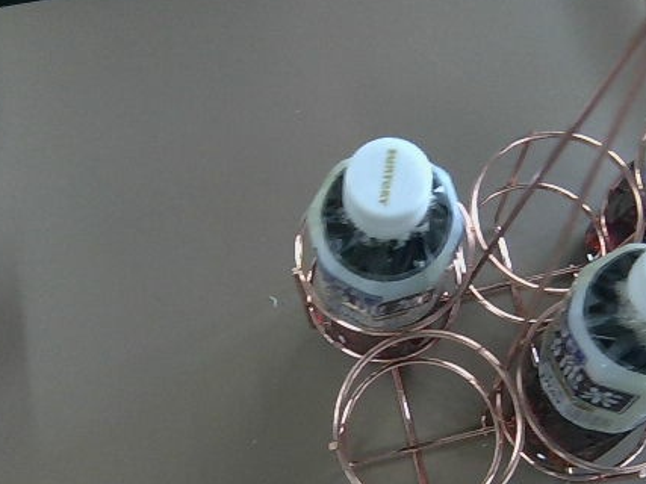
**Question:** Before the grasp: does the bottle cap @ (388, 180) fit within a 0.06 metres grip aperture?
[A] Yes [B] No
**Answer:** [A] Yes

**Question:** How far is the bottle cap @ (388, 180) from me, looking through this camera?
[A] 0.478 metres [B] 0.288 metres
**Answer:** [B] 0.288 metres

